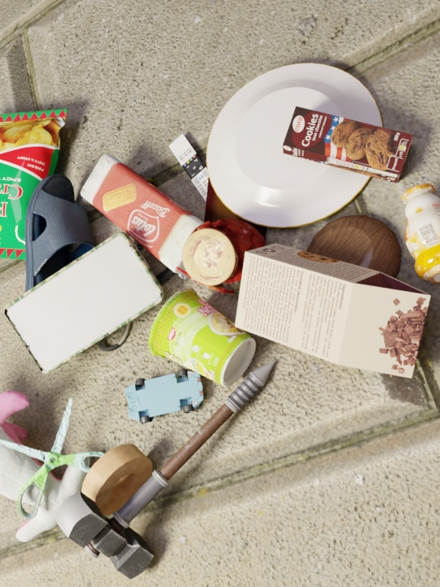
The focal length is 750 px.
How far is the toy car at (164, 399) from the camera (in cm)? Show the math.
Opposite edges: (127, 404), (203, 387)
Physical span: about 10.4 cm
Apparent span = sqrt((203 - 127)^2 + (404 - 387)^2) = 78 px
Depth = focal length * physical span / apparent span = 750 * 10.4 / 78 = 100.0 cm
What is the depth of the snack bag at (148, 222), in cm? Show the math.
Opposite edges: (79, 195), (186, 273)
Physical span: about 18.6 cm
Apparent span = sqrt((186 - 79)^2 + (273 - 195)^2) = 132 px
Depth = focal length * physical span / apparent span = 750 * 18.6 / 132 = 105.7 cm
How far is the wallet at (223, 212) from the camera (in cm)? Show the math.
Opposite edges: (207, 189), (264, 238)
Physical span: about 10.1 cm
Apparent span = sqrt((264 - 207)^2 + (238 - 189)^2) = 75 px
Depth = focal length * physical span / apparent span = 750 * 10.1 / 75 = 101.0 cm
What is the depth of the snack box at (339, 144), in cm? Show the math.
Opposite edges: (287, 129), (406, 159)
Physical span: about 14.8 cm
Apparent span = sqrt((406 - 287)^2 + (159 - 129)^2) = 123 px
Depth = focal length * physical span / apparent span = 750 * 14.8 / 123 = 90.2 cm
